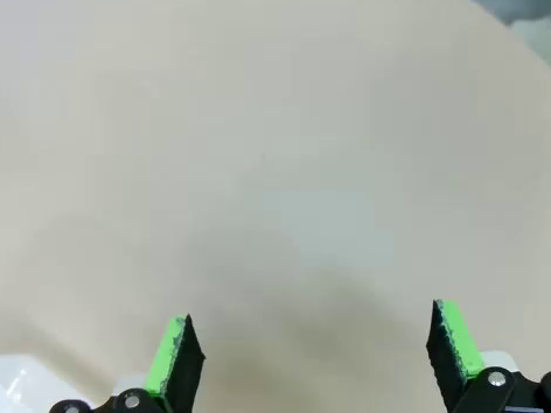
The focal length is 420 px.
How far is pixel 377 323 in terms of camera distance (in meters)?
0.24

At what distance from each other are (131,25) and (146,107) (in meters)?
0.06

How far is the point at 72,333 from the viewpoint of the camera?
230mm

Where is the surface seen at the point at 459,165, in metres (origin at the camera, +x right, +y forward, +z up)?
(0.122, 0.263, 0.028)

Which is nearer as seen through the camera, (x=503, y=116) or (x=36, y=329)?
(x=36, y=329)

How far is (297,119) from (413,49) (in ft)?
0.33

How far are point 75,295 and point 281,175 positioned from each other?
0.14 m

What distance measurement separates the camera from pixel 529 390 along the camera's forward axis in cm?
8.8

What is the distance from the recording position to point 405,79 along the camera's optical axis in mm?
268

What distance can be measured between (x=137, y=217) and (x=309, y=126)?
0.12 m

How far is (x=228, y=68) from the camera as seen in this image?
0.26m

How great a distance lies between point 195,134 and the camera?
0.25 meters

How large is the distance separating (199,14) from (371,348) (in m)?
0.24

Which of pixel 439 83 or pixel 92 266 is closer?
pixel 92 266

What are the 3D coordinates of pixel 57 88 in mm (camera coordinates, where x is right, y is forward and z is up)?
(-145, 249, 79)

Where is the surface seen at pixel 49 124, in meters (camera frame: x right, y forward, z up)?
(-0.147, 0.246, 0.054)

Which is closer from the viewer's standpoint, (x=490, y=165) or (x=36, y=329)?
(x=36, y=329)

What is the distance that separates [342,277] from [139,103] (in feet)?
0.54

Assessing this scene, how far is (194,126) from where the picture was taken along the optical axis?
25.3cm

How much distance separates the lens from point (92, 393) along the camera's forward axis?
226 mm

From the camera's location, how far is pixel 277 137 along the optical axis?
25.6 centimetres
